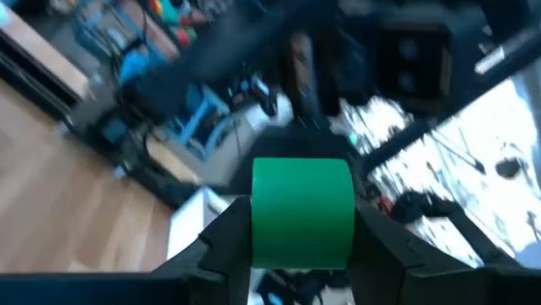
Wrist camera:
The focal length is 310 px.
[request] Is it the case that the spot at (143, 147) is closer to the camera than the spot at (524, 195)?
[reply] Yes.
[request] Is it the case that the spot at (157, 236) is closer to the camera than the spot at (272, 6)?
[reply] No.
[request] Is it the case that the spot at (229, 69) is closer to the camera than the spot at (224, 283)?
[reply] No.
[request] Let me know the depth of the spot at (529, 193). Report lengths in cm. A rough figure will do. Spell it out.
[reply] Three hundred two centimetres.
